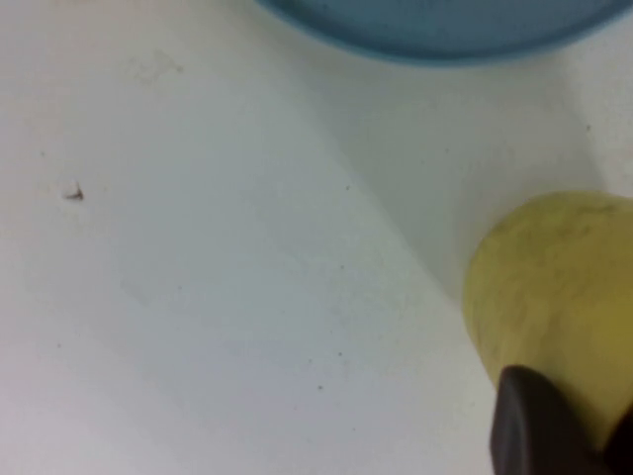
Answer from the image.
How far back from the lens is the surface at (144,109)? About 20.2 centimeters
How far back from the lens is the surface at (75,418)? About 21.4 centimeters
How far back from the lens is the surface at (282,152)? About 20.1 centimeters
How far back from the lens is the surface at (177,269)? About 20.7 centimeters
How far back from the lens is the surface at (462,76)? About 19.7 centimeters
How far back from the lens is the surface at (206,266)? About 20.6 centimeters
